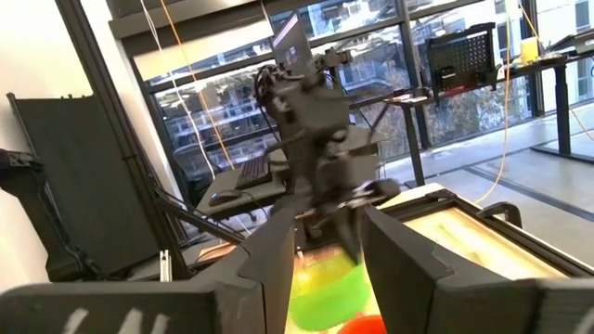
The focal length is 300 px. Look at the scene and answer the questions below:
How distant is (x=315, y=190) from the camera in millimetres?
397

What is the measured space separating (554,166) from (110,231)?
4205 mm

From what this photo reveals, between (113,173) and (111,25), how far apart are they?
1.688 meters

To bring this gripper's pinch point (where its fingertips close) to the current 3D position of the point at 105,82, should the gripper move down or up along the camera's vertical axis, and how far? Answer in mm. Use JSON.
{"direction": "up", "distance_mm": 199}

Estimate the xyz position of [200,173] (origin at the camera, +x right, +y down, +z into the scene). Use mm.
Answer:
(-1239, 65, 3639)

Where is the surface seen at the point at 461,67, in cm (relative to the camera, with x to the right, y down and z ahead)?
(118.2, -74.4, 220.7)

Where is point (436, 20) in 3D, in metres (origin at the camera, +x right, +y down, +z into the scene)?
(1.639, -1.789, 3.628)

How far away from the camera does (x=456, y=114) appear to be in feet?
11.918

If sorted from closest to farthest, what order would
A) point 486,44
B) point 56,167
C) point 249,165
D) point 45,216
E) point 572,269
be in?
point 572,269
point 45,216
point 249,165
point 486,44
point 56,167

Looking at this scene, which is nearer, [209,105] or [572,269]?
[572,269]

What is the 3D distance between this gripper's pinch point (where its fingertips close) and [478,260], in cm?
57.3

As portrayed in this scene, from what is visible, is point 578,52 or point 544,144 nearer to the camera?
point 578,52

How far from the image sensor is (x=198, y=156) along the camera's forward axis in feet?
11.863

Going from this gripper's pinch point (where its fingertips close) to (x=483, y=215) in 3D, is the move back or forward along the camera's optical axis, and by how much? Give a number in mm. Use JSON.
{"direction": "forward", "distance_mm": 555}

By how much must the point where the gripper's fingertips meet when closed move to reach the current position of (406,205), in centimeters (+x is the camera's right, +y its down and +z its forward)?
(27.4, 8.5, 71.3)

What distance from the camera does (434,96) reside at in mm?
2316

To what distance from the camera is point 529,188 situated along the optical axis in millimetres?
2445

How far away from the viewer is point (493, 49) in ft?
7.173

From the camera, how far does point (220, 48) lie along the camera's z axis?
3.471 m

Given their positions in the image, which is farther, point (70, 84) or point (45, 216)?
point (70, 84)

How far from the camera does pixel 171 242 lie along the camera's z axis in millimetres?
730

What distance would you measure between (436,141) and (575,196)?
165.3cm

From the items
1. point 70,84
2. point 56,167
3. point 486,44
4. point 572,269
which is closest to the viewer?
point 572,269

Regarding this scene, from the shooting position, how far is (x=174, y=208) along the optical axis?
2.339ft

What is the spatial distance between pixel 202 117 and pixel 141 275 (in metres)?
1.835

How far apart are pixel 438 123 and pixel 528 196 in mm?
1513

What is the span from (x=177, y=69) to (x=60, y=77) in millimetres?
1152
